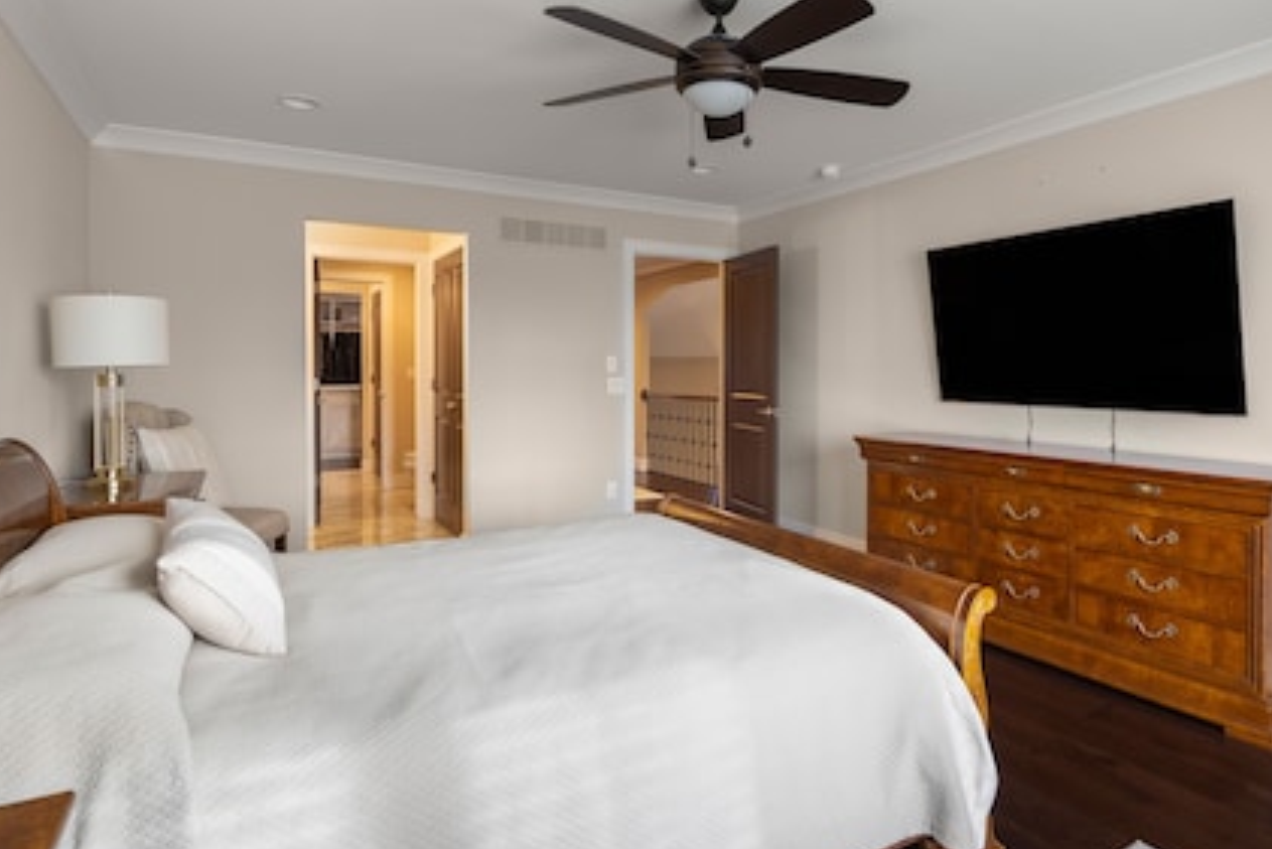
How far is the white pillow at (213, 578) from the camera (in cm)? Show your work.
Edges: (219, 506), (219, 647)
Real span ≈ 30.5 cm
Span in the image = 647 - 506 = 141 px
Focal length ≈ 800 px
Depth = focal length * real span / span in the image = 800 * 30.5 / 141 = 173.0 cm
